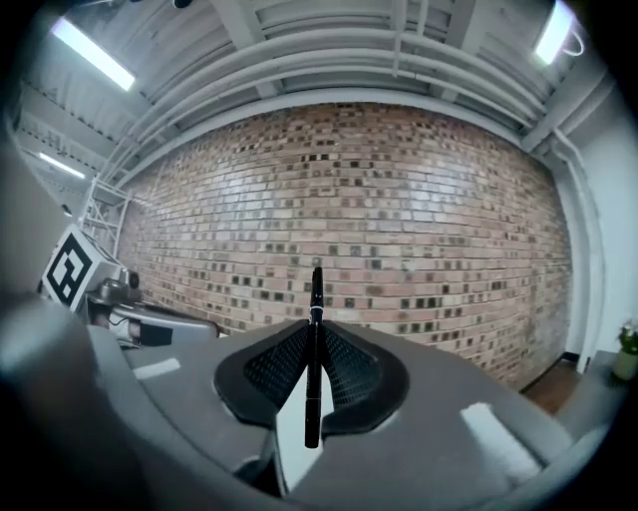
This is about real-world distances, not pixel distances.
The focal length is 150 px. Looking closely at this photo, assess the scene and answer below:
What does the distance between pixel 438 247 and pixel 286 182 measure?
877 millimetres

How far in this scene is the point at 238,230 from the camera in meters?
0.796

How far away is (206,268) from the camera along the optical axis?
0.788 m

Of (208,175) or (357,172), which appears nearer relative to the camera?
(357,172)

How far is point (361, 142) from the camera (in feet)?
2.575

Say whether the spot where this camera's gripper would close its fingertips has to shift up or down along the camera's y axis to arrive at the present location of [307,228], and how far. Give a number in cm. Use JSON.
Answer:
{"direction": "up", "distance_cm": 15.8}

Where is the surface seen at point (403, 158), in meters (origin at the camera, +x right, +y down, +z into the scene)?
(0.499, -0.531, 0.732)

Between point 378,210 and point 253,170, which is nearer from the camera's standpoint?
point 378,210

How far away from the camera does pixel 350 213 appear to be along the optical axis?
2.368ft

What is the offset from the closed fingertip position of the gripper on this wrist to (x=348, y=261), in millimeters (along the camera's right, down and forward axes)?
(148, 7, 580)

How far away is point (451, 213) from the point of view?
0.646m

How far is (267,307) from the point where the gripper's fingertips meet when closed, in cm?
68.7

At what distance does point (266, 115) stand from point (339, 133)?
0.679 m

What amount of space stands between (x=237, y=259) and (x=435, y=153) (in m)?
1.355

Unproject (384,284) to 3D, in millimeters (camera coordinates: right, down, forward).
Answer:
(304, 165, 647)

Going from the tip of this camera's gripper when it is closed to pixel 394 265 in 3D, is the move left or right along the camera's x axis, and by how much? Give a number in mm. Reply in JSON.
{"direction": "right", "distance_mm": 362}

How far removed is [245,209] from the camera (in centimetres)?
81.2

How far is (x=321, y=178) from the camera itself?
2.548ft

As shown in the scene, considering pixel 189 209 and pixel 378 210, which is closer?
pixel 378 210

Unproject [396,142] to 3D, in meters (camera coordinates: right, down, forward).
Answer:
(0.486, -0.663, 0.755)

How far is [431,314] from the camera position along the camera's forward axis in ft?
1.933

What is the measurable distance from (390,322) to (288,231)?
66.2 centimetres

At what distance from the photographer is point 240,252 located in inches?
30.37

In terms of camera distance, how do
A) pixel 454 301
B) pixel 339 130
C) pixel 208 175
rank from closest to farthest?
pixel 454 301 < pixel 339 130 < pixel 208 175

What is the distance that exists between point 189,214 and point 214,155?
1.706ft

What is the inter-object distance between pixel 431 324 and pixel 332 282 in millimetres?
534

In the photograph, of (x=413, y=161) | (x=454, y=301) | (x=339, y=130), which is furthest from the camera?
(x=339, y=130)
